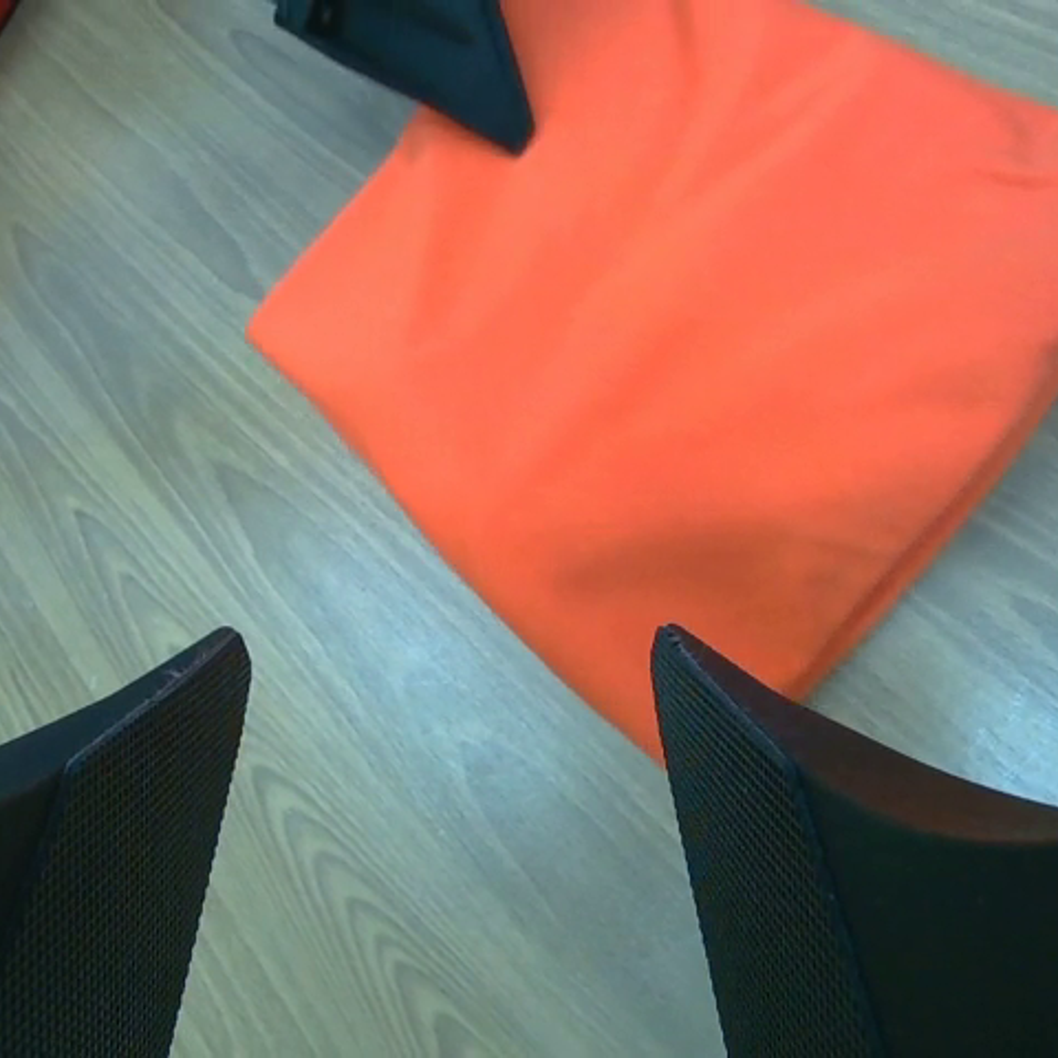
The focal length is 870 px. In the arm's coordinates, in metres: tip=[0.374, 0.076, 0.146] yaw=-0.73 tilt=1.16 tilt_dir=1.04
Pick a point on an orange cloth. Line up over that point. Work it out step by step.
Orange cloth: pixel (697, 362)
Spot straight below the gripper: (618, 687)
Gap right in the picture: about 0.029 m
Gap up in the picture: about 0.093 m
Picture right, in the arm's axes = (cos(yaw), sin(yaw)) = (cos(-0.73), sin(-0.73)) = (0.745, -0.667)
Picture up, in the arm's axes = (-sin(yaw), cos(yaw)) = (0.667, 0.745)
Move = gap right * picture right + gap up * picture up = 0.029 * (0.745, -0.667) + 0.093 * (0.667, 0.745) = (0.084, 0.050) m
Target = tip + move = (0.374, 0.076) + (0.084, 0.050) = (0.458, 0.126) m
Length of the move = sqrt(0.084^2 + 0.050^2) = 0.098 m
Already lined up (within 0.02 m)? 0.098 >= 0.02, so no
